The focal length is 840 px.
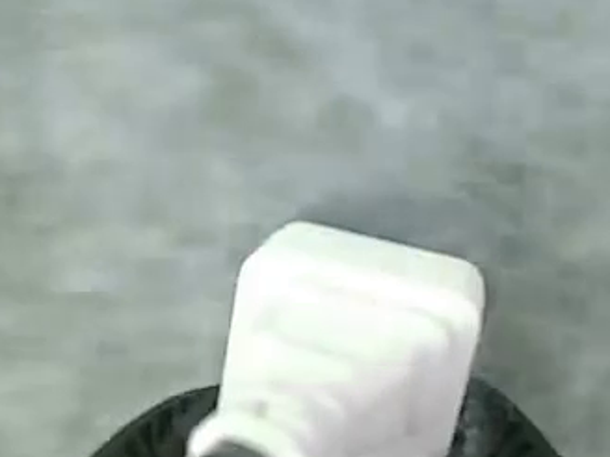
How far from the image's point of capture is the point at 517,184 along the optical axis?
113 mm

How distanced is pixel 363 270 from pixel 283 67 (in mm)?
31

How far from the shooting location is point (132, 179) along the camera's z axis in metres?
0.12

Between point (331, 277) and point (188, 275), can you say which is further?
point (188, 275)

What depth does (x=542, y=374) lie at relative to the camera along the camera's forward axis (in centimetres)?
12.0

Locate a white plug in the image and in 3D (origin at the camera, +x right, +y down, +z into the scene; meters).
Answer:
[358, 314], at (0.006, 0.010, 0.096)

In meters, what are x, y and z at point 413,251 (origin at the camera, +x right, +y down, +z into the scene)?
(0.014, 0.003, 0.104)

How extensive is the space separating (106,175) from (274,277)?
33 mm

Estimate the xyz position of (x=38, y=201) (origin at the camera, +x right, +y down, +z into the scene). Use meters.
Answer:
(-0.036, -0.004, 0.119)

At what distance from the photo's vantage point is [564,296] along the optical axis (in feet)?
0.38

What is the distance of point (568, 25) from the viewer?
0.11 meters

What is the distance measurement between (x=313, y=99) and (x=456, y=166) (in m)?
0.02

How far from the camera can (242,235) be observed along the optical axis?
118mm

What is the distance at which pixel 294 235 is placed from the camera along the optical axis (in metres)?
0.10

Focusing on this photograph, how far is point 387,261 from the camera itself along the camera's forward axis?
100mm

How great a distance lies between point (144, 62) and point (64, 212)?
0.02 meters

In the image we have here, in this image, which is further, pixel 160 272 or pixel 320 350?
pixel 160 272
